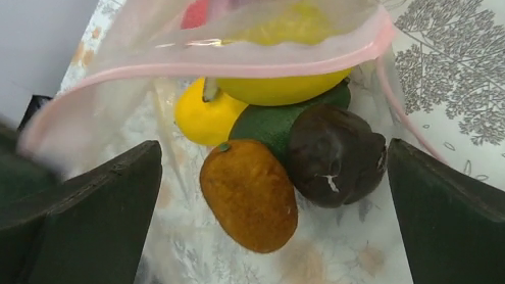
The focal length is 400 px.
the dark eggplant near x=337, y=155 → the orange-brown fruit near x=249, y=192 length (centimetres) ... 5
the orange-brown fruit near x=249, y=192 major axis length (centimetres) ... 7
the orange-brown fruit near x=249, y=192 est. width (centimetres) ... 5
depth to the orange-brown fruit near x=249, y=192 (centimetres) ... 21
